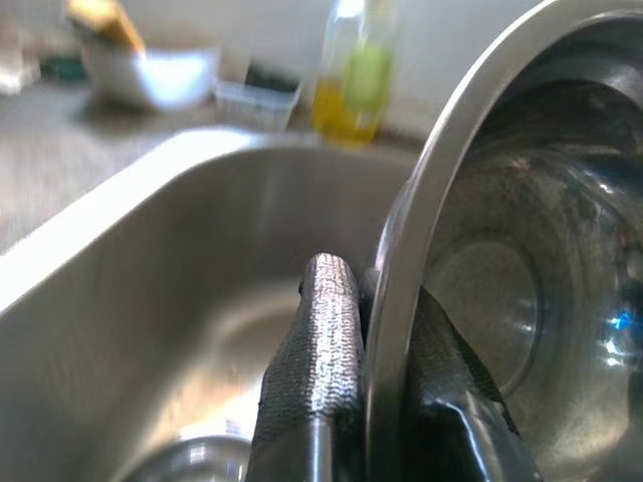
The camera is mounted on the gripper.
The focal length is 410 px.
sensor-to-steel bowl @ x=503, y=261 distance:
13.7 centimeters
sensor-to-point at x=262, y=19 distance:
42.1 centimeters
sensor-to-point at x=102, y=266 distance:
25.6 centimeters
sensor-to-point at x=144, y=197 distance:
28.5 centimeters
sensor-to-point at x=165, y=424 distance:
33.3 centimeters
